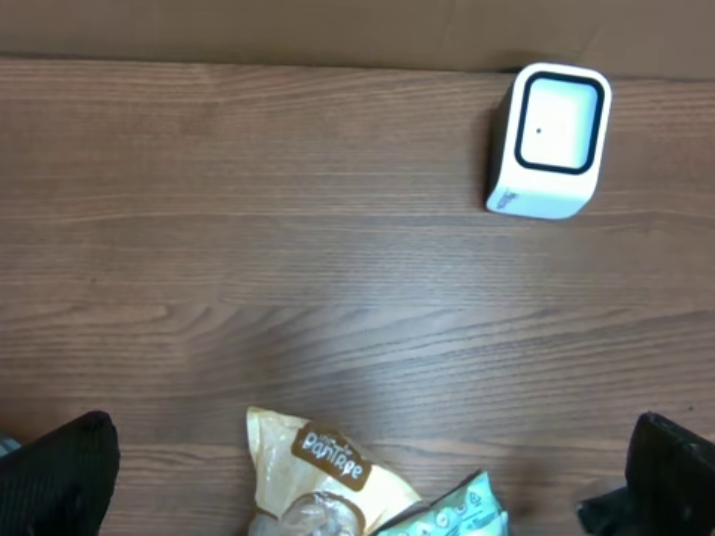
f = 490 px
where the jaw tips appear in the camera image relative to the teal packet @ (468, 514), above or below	above
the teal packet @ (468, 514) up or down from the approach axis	down
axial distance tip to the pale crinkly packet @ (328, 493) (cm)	19.3
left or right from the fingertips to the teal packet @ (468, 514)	right
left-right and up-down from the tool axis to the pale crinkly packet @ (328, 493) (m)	left 0.030 / down 0.254
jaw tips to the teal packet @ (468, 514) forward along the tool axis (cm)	20.2
